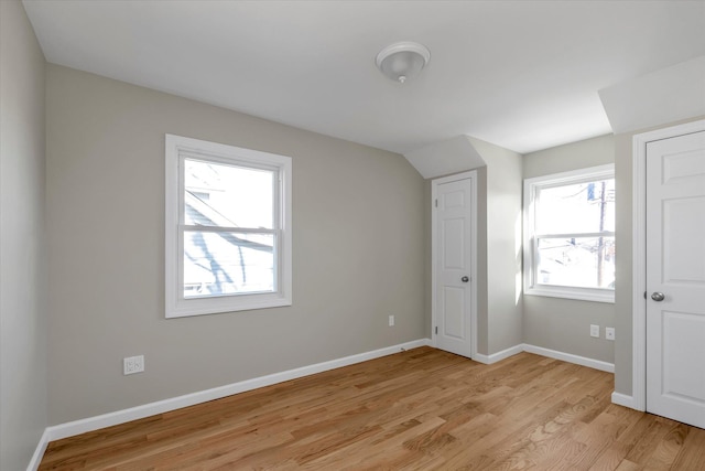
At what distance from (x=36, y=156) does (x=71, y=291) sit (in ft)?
2.94

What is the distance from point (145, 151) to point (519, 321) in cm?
433

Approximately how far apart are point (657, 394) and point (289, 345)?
3.02m

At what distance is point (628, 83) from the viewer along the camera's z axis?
2.43 metres

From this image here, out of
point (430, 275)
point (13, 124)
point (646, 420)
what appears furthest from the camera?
point (430, 275)

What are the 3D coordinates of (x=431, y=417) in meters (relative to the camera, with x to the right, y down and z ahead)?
(0.60, 1.38, 2.55)

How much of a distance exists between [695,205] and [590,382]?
5.94 ft

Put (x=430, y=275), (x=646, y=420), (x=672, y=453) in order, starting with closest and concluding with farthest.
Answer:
1. (x=672, y=453)
2. (x=646, y=420)
3. (x=430, y=275)

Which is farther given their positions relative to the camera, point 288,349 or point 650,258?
point 288,349

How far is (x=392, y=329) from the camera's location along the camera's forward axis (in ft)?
13.5

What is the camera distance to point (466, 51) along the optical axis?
6.84ft

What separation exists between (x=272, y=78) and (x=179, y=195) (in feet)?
3.93

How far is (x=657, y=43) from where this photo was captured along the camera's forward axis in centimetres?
199

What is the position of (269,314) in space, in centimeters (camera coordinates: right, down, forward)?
(-78, 74, 316)

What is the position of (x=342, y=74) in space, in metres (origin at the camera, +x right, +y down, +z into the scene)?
(-0.07, -1.13, 2.38)

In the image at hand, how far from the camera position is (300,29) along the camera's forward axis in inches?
74.6

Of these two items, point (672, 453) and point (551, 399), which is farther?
point (551, 399)

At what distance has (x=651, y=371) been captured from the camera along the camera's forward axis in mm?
2586

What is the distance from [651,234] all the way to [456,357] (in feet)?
7.42

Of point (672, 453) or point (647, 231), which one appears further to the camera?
point (647, 231)

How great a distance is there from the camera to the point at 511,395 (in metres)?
2.94

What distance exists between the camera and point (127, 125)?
2.51m

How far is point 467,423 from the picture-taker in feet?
8.12
